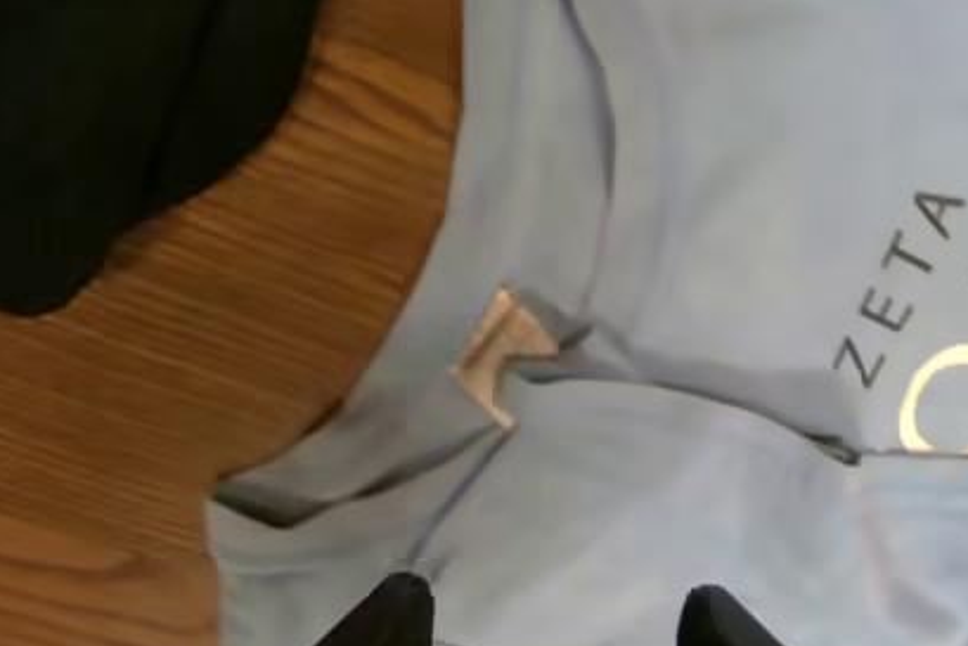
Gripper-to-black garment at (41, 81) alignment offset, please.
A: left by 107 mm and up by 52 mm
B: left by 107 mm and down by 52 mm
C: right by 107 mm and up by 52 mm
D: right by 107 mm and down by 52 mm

A

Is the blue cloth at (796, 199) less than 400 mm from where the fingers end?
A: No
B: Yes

B

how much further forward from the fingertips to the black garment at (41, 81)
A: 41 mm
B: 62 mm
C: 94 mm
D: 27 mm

C

